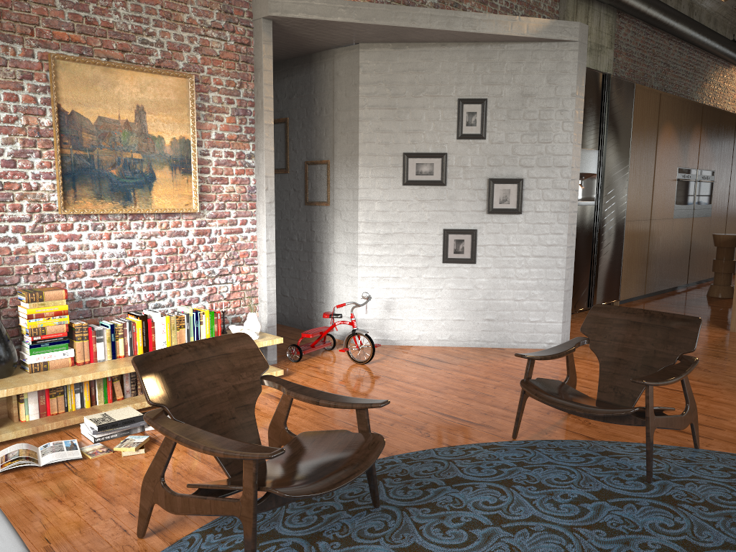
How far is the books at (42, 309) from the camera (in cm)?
421.5
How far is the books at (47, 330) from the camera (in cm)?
424.3
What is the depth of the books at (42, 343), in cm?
425.6
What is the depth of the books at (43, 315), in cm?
422.4
